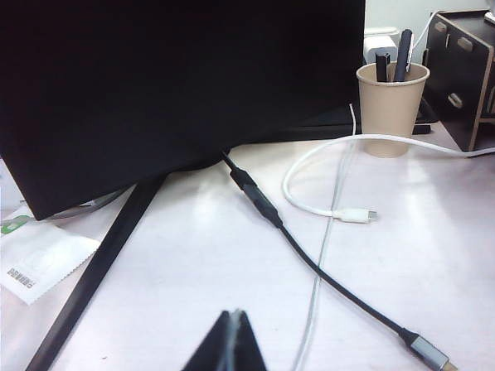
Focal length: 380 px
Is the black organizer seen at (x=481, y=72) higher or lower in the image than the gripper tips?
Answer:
higher
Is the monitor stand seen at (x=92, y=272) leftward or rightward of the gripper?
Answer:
left
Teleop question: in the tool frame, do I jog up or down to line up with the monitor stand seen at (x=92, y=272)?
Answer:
down
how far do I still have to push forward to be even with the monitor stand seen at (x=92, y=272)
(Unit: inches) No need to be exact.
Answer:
7
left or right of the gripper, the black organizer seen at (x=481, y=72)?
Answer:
right
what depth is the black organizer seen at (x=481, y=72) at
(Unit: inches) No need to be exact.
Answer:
15
